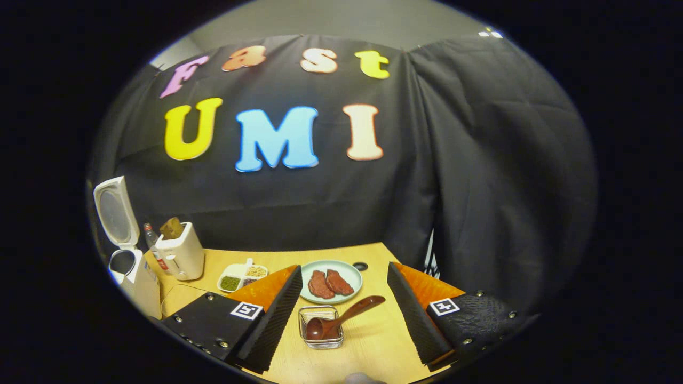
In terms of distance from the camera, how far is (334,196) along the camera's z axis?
0.741 metres

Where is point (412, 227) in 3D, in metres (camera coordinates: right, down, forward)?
(0.340, 0.176, 0.784)

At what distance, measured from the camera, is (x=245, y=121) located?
0.584 metres

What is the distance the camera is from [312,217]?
0.732 meters

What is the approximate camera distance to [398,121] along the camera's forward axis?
749 millimetres

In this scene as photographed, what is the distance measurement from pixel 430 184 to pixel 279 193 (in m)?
0.688

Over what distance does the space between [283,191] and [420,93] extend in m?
0.945

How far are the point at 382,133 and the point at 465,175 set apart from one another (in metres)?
0.450

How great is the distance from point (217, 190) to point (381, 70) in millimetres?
1107

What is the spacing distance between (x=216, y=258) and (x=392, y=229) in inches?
31.40

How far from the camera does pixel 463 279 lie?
0.565 meters

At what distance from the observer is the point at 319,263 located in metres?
0.516

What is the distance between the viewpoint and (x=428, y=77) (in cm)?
70.7

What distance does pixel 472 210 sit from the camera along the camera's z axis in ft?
1.970

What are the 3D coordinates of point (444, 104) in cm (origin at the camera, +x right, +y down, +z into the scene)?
(54.9, -55.6, 68.5)

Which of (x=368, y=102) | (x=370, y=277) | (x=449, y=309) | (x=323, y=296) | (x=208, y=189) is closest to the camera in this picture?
(x=449, y=309)

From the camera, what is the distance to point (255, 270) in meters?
0.462

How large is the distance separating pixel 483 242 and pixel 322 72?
1.169 meters

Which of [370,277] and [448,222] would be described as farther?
[448,222]

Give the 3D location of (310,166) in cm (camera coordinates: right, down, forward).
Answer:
(-13.3, -13.7, 70.2)

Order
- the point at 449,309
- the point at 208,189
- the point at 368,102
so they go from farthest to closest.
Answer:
the point at 368,102 → the point at 208,189 → the point at 449,309

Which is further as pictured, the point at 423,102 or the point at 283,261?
the point at 423,102
